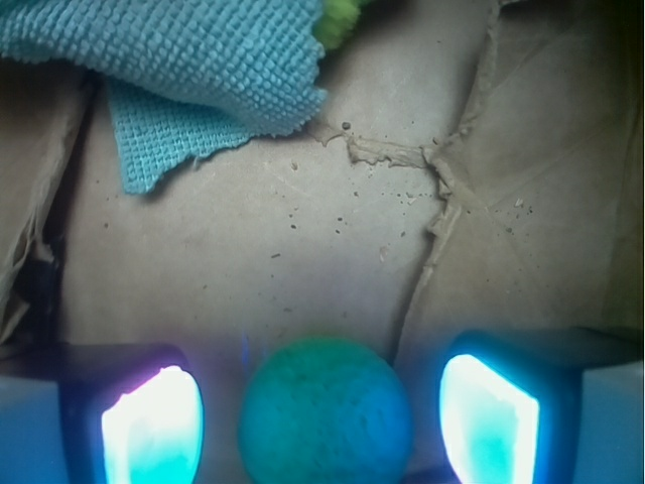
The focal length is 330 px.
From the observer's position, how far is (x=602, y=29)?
0.083 m

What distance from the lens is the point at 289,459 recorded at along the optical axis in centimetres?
6.3

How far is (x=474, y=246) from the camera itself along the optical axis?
0.092 metres

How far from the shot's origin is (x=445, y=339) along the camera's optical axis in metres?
0.091

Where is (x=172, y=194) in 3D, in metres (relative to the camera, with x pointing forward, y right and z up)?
(0.093, -0.038, 0.015)

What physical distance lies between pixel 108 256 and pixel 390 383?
3.18 inches

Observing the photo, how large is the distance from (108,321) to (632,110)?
16.2 cm

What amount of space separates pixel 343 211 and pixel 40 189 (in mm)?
85

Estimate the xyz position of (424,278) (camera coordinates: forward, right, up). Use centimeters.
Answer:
(9.2, 3.3, -0.9)

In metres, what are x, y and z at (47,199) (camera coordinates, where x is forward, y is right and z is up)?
(0.088, -0.072, 0.013)

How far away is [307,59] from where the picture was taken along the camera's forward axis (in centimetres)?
6.7

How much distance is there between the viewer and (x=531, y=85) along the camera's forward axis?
0.087 metres

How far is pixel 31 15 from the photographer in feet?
0.177

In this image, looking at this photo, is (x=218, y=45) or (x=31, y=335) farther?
(x=31, y=335)

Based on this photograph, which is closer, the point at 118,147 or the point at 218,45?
the point at 218,45

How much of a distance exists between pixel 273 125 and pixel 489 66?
61 millimetres

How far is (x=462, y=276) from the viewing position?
0.302 feet

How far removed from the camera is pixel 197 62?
0.214ft

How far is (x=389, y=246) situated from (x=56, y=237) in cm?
9.5

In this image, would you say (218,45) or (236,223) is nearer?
(218,45)
